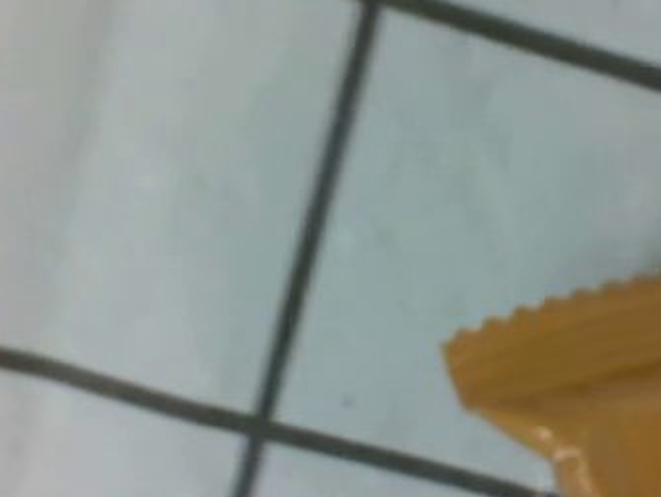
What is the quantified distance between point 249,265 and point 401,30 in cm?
2.9

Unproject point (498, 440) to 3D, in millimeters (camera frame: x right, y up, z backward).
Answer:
(18, -21, -131)

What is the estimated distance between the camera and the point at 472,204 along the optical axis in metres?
0.126

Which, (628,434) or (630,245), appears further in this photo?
(630,245)

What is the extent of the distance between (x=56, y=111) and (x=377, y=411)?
0.046 meters

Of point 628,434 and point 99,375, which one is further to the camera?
point 99,375

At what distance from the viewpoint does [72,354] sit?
12.9 cm

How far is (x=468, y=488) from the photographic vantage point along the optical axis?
13.2 centimetres

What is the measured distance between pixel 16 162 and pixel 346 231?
34mm

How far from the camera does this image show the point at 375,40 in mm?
123

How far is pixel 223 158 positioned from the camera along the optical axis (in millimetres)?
125

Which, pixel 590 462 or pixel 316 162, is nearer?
pixel 590 462

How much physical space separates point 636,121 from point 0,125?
6.5cm

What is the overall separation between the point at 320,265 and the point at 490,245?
0.060 ft

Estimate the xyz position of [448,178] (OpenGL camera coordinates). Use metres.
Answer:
(0.012, 0.007, -0.125)

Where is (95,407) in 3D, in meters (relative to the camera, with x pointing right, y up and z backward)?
(-0.025, -0.017, -0.130)

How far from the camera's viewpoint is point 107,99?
12.4 centimetres

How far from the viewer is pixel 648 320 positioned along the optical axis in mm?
113

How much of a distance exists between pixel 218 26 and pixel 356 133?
1.8 cm

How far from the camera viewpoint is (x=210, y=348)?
12.9 centimetres

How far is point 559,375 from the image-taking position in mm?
111
